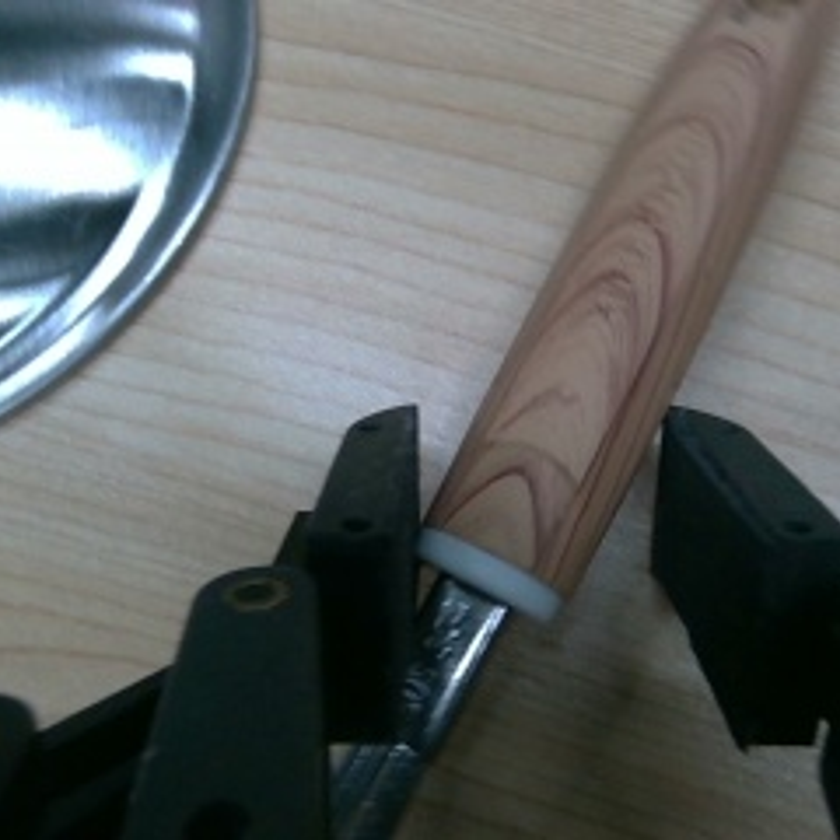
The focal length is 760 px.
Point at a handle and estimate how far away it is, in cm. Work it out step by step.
Location: (582, 393)
Edge pixels: (564, 249), (708, 321)
Apparent size = √((708 - 564)² + (321 - 249)²) = 161 px
Actual size ≈ 2.2 cm
Distance = focal length · actual size / apparent size = 760 · 2.2 / 161 = 10.4 cm
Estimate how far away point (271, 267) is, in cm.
12.2
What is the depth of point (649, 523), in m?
0.110
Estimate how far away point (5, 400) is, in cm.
11.6
